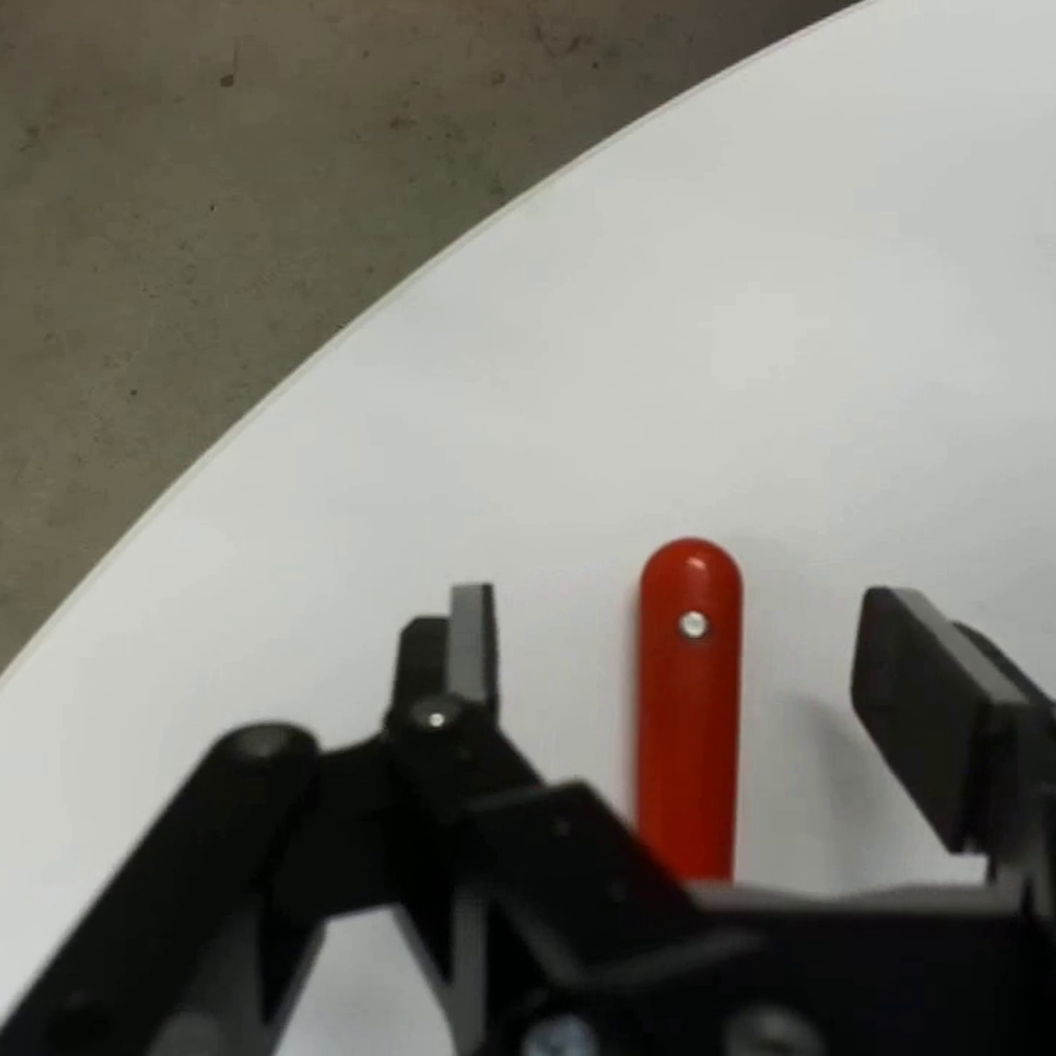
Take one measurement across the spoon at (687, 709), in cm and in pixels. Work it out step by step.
Physical size ≈ 1.8 cm
Endpoints: (635, 708), (739, 710)
Apparent size = √((739 − 635)² + (710 − 708)²) = 104 px
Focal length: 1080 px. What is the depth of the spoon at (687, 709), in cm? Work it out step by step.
Distance = focal length × physical size ÷ apparent size = 1080 × 1.8 ÷ 104 = 18.7 cm
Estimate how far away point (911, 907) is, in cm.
9.7
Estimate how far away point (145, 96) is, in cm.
111.3
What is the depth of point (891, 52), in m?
0.224
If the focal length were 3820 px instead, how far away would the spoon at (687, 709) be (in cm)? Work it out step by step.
Distance = focal length × physical size ÷ apparent size = 3820 × 1.8 ÷ 104 = 66.1 cm
